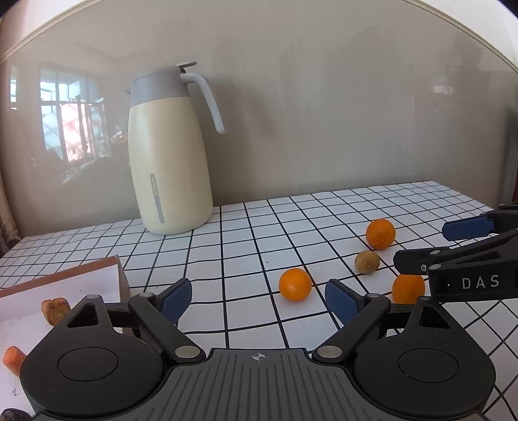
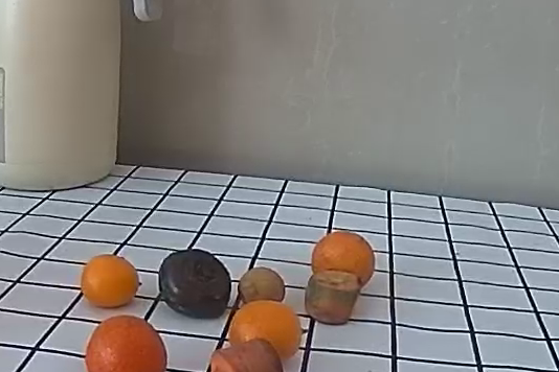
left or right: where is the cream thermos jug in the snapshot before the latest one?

left

